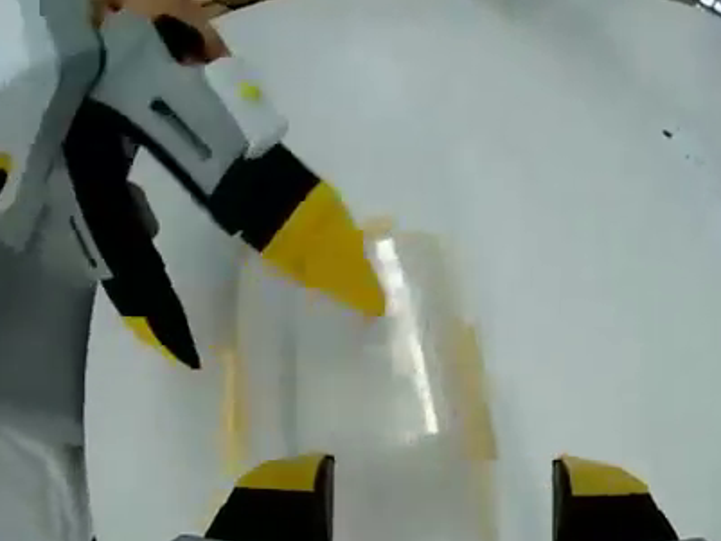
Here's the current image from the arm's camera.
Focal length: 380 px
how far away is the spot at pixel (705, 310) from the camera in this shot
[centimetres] 19.7 cm
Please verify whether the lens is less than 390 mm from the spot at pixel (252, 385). Yes
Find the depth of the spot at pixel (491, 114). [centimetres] 31.6 cm
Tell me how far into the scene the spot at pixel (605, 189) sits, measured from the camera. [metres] 0.260 m
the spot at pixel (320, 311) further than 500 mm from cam No
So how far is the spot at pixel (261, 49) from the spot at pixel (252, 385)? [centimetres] 43.8 cm
